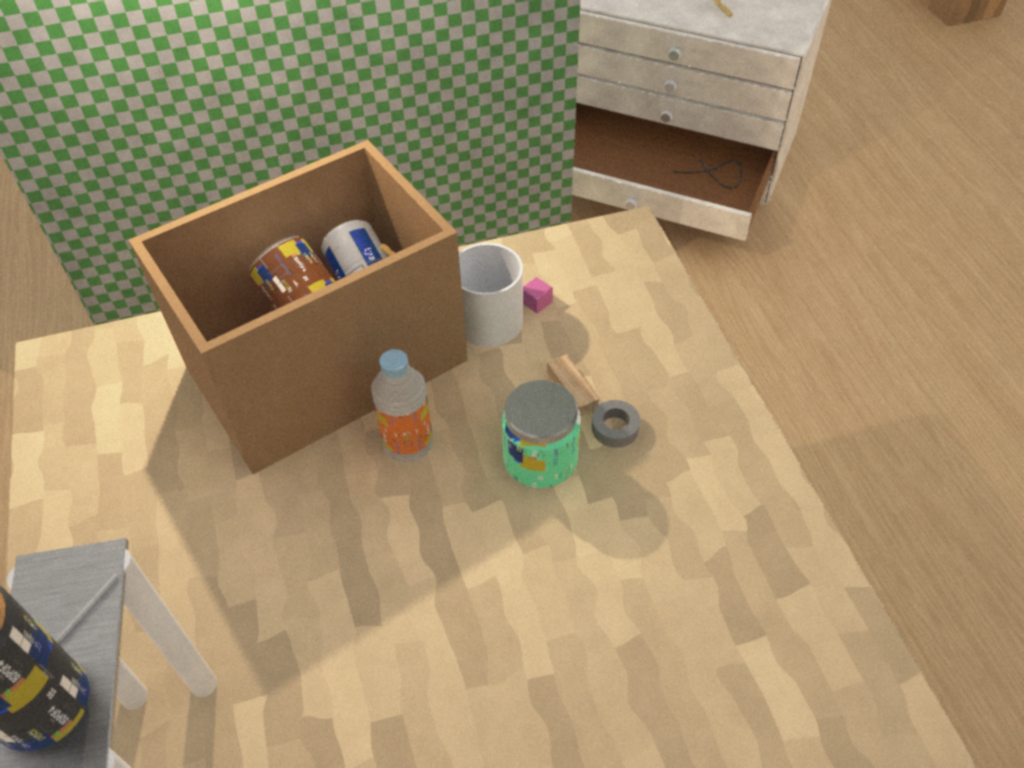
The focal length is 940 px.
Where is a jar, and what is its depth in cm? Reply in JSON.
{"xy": [540, 433], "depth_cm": 100.7}
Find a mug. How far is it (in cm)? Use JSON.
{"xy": [491, 309], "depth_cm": 116.3}
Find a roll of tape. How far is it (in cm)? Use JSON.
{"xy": [615, 412], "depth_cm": 113.6}
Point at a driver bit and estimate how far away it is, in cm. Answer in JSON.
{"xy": [86, 608], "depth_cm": 71.1}
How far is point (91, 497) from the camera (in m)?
1.085
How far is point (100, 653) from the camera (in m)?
0.693
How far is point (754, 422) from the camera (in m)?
1.136
